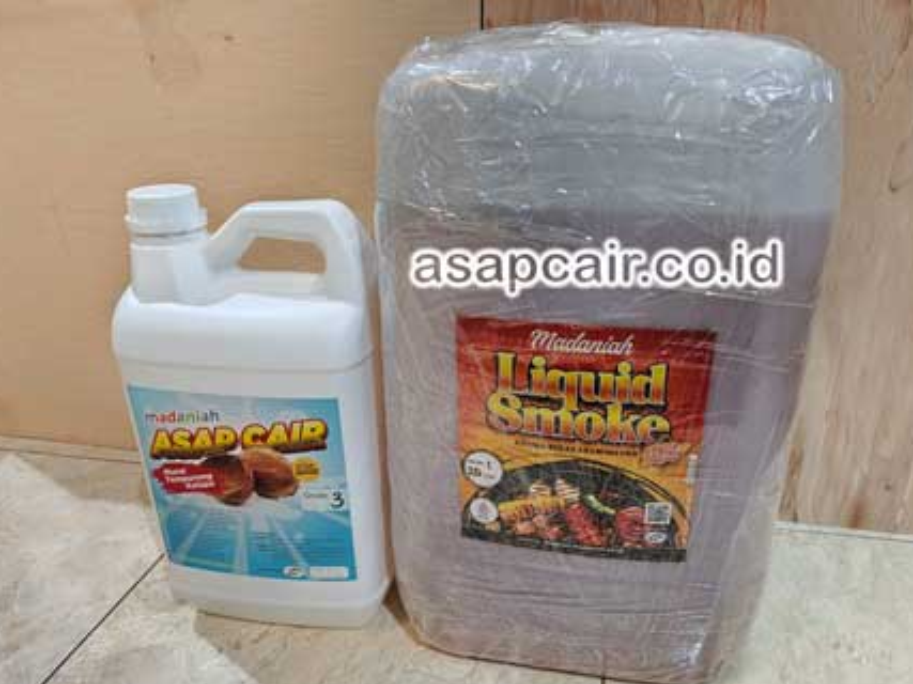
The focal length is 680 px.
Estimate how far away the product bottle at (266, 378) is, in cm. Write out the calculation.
Endpoints: (249, 202), (277, 622)
Real span ≈ 32.4 cm
Apparent span = √((277 - 249)² + (622 - 202)²) = 421 px
Distance from the camera = focal length · real span / apparent span = 680 · 32.4 / 421 = 52.3 cm
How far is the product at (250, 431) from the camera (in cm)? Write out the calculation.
Endpoints: (256, 201), (285, 624)
Real span ≈ 32.6 cm
Apparent span = √((285 - 256)² + (624 - 201)²) = 424 px
Distance from the camera = focal length · real span / apparent span = 680 · 32.6 / 424 = 52.3 cm
